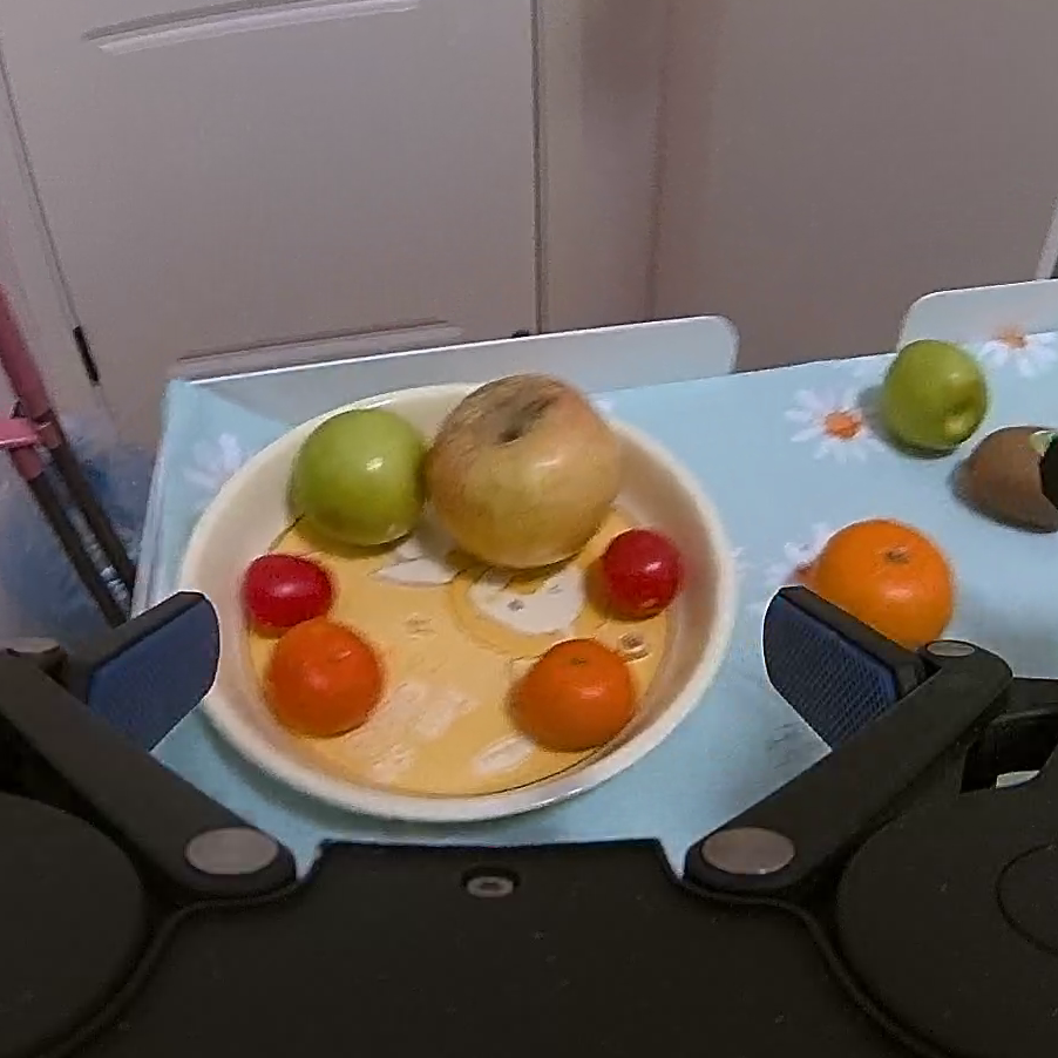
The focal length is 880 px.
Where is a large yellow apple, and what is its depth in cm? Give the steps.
Pixel: (526, 468)
Opposite edges: (473, 560), (572, 385)
Span in pixels = sqrt((572 - 473)**2 + (560 - 385)**2) = 201 px
Actual span ~ 7.4 cm
Depth = focal length * actual span / span in pixels = 880 * 7.4 / 201 = 32.4 cm
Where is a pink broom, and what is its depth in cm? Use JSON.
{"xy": [6, 339], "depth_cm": 45.0}
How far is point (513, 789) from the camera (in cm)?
26.2
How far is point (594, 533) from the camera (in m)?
0.33
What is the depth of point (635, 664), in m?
0.30
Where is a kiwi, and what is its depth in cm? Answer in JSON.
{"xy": [1005, 474], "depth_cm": 34.2}
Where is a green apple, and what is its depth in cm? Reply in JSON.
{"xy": [935, 397], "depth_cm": 36.8}
